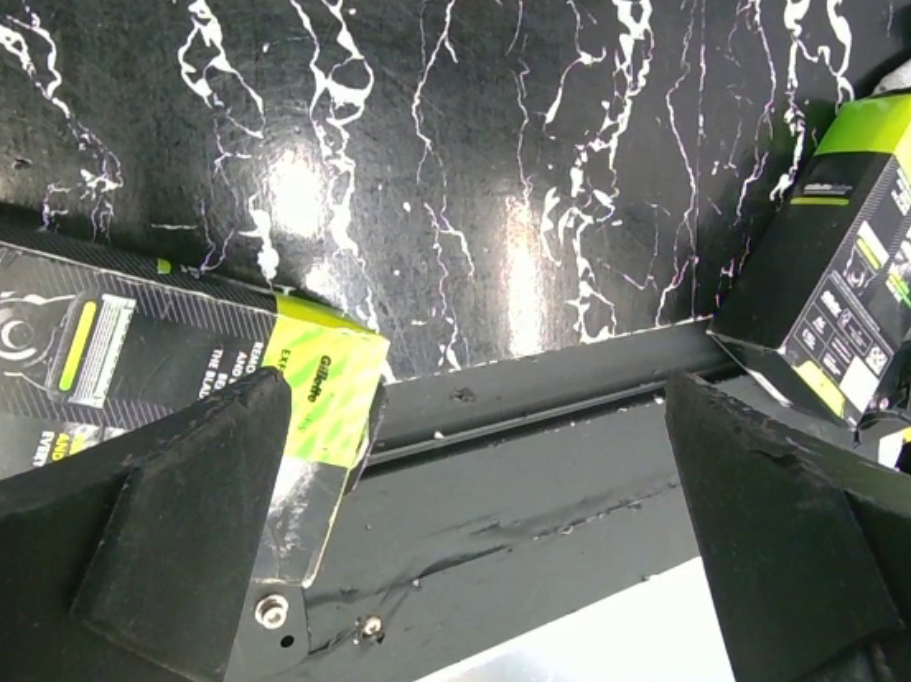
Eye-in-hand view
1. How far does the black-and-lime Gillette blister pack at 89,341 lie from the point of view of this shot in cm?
about 19.3 centimetres
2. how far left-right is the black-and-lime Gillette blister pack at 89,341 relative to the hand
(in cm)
left 12.0 centimetres
